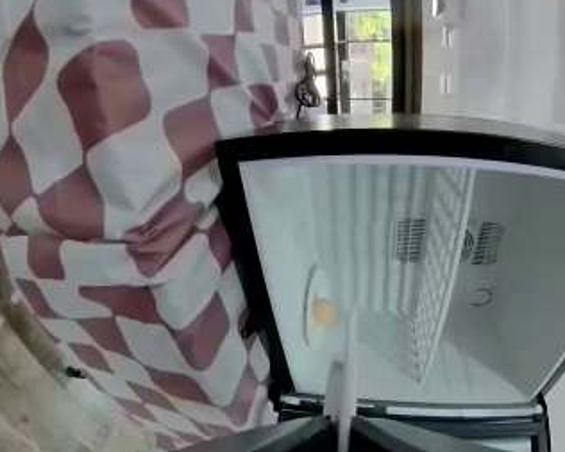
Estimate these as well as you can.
### How far is the point at <227, 95> from where the picture was taken, in centimetres? Number only.
33.1

### Along the viewing direction, how far away is the point at <564, 200>, in centimetres? Number only.
25.5

### What is the true 3D distance from the point at <161, 268> to the point at <549, 245>, in centimetres? Number only.
49.5

### Which has the larger depth value, the point at <413, 261> or the point at <161, 268>?
point at <413, 261>

### Depth-wise, which is further back, the point at <118, 206> or the point at <549, 245>?
point at <549, 245>

### Along the viewing direction, how far away is the point at <548, 352>, in centimetres? Number only.
24.7

### Q: distance between the point at <227, 95> and the point at <413, 261>, in centimetres? Number only.
40.5

